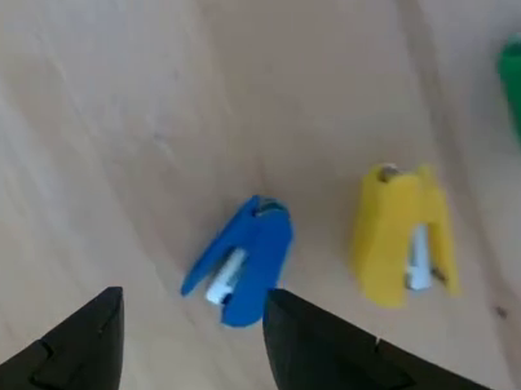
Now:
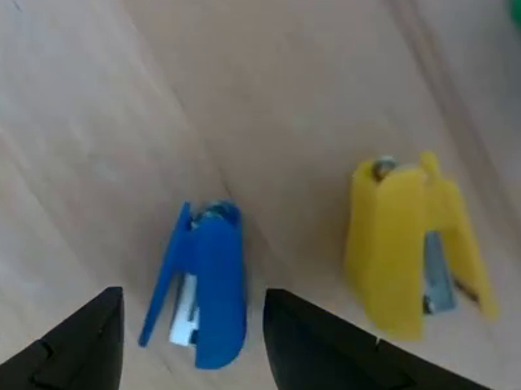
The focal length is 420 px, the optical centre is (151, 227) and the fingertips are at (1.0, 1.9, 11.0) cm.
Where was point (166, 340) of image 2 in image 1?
[201, 296]
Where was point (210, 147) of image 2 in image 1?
[253, 141]
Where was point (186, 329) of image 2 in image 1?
[221, 291]
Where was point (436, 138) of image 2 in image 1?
[429, 153]
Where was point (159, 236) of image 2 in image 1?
[206, 211]
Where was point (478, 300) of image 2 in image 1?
[446, 281]
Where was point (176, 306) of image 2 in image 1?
[217, 272]
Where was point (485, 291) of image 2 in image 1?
[452, 275]
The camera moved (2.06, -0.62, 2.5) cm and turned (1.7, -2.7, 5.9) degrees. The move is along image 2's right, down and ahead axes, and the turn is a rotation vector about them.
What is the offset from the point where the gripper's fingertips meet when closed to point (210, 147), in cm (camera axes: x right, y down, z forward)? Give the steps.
Same point in image 1: (253, 141)
Lens distortion: small
With the camera's turn undone = (253, 141) rotated by (-1.7, 2.7, -5.9) degrees = (265, 142)
Disparity in x = 265 - 210 = 55 px
Pixels from centre = 265 - 151 = 114 px
Depth = (focal length × move right - pixels from centre × move ahead) / disparity = (420 × 2.06 - 114 × 2.5) / 55 = (865.2 - 285) / 55 = 580.2 / 55 = 10.5 cm
Right of the camera = (x - centre x) × depth / focal length = (210 - 151) × 10.5 / 420 = 1.5 cm
Down from the camera = (y - centre y) × depth / focal length = (147 - 227) × 10.5 / 420 = -2.0 cm
From the fingertips = (right, down, depth) - fingertips = (1.5, -2.0, 10.5) - (1.0, 1.9, 11.0) = (0.5, -3.9, -0.5) cm
Would the fingertips close on that exact spot? no
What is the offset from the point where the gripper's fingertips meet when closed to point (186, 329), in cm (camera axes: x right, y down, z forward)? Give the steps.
Same point in image 1: (221, 291)
Lens distortion: small
With the camera's turn undone = (221, 291) rotated by (-1.7, 2.7, -5.9) degrees = (249, 296)
Disparity in x = 249 - 186 = 63 px
Pixels from centre = 249 - 151 = 98 px
Depth = (focal length × move right - pixels from centre × move ahead) / disparity = (420 × 2.06 - 98 × 2.5) / 63 = (865.2 - 245) / 63 = 620.2 / 63 = 9.8 cm
Right of the camera = (x - centre x) × depth / focal length = (186 - 151) × 9.8 / 420 = 0.8 cm
Down from the camera = (y - centre y) × depth / focal length = (329 - 227) × 9.8 / 420 = 2.4 cm
From the fingertips = (right, down, depth) - fingertips = (0.8, 2.4, 9.8) - (1.0, 1.9, 11.0) = (-0.2, 0.5, -1.2) cm
Would the fingertips close on that exact spot? yes
